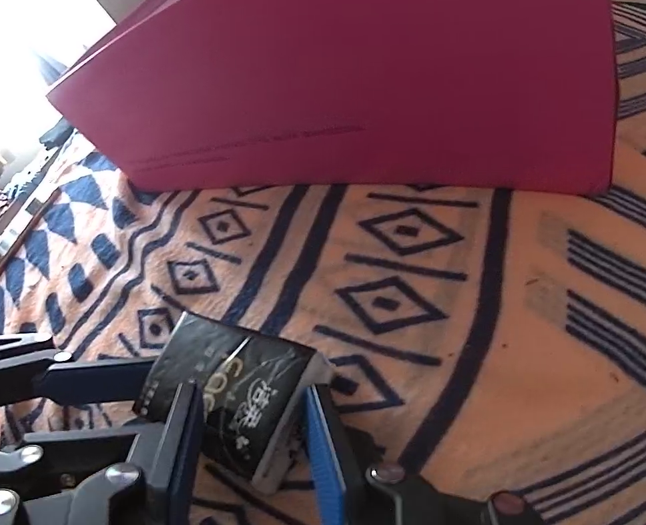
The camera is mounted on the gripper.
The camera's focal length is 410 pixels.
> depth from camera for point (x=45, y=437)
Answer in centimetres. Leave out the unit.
9.2
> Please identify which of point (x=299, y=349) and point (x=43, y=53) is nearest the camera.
point (x=299, y=349)
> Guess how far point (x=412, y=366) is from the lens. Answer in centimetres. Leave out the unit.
12.0
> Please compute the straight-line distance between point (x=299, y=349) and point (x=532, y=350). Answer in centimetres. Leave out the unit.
6.9
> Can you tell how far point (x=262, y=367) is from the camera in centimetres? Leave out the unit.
11.4
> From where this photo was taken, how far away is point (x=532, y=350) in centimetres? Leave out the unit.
10.6
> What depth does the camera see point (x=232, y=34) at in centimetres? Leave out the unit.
12.5
